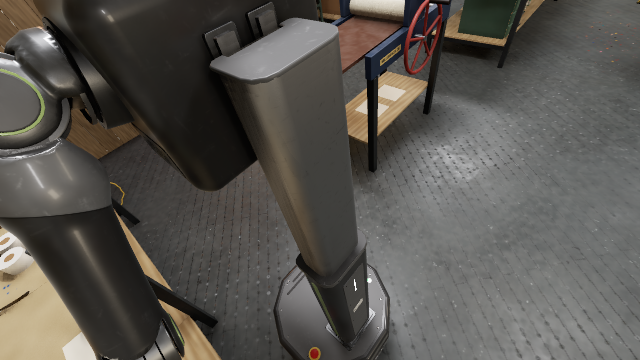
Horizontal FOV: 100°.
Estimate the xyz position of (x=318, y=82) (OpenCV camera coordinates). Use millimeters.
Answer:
(-2, -107, 299)

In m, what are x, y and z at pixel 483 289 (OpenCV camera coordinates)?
(0.830, 0.556, 1.380)

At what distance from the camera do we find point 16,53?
264 mm

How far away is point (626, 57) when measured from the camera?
242.7 cm

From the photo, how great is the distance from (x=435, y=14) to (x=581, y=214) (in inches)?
56.72

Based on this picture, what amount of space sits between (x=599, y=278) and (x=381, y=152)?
137.5cm

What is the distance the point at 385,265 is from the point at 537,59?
260.5 centimetres

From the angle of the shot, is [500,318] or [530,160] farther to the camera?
[530,160]

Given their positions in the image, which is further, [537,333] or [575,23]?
[575,23]

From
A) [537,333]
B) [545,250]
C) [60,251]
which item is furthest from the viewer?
[545,250]

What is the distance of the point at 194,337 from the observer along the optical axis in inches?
48.37

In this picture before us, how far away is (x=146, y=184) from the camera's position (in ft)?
7.460

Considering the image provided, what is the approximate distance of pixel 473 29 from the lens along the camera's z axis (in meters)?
2.625

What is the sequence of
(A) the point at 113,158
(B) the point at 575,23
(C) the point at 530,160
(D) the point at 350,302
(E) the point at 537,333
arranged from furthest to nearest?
(B) the point at 575,23
(A) the point at 113,158
(C) the point at 530,160
(E) the point at 537,333
(D) the point at 350,302

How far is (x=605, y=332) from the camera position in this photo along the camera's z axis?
1197 millimetres

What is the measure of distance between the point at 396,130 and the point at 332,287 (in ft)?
6.117

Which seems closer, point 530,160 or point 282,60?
point 282,60

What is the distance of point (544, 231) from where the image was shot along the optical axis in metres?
1.525

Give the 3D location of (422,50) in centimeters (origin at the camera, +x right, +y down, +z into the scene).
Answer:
(114.8, -145.1, 304.7)

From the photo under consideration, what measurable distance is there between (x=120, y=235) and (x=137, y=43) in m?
0.235

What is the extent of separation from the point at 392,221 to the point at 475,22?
2206 millimetres

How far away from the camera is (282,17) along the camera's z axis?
35.0cm

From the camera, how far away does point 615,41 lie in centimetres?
261.1
